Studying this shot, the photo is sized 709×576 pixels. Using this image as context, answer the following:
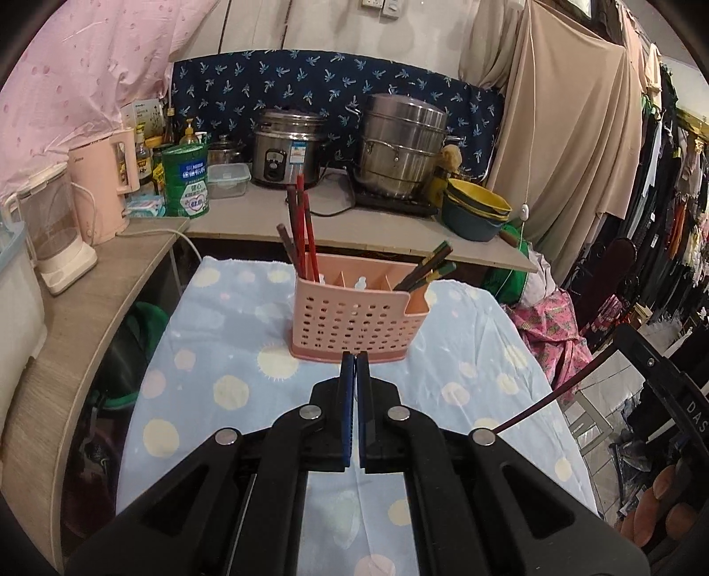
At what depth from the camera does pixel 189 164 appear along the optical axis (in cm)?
51.6

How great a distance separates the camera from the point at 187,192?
1.815 ft

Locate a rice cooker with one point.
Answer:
(288, 151)

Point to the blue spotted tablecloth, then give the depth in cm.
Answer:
(213, 355), 34.6 cm

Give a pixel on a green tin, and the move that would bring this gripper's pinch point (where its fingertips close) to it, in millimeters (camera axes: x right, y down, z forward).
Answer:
(186, 182), offset (-410, -291, 406)

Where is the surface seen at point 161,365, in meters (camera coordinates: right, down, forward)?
(-0.276, 0.112, 0.306)

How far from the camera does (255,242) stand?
636 mm

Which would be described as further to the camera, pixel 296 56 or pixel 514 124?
pixel 514 124

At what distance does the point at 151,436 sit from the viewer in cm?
22.7

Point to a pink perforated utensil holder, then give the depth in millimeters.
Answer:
(355,319), 344 millimeters

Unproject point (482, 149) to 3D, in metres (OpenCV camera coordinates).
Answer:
(0.544, -0.593, 0.968)

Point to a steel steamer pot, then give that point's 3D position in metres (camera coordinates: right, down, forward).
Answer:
[401, 146], at (0.134, -0.405, 0.704)

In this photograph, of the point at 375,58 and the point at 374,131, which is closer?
the point at 374,131

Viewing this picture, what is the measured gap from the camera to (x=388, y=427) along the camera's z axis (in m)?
0.074

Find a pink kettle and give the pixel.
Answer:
(107, 186)

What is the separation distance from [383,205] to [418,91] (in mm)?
581

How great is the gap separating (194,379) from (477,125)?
4.123 feet

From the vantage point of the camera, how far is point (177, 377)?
30.0cm

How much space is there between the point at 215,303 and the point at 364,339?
26.0 centimetres

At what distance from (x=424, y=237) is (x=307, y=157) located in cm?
45.2

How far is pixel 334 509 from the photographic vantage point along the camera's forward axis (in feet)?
0.746

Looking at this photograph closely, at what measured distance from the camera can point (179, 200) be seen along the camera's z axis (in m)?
0.555

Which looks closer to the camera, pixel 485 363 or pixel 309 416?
pixel 309 416
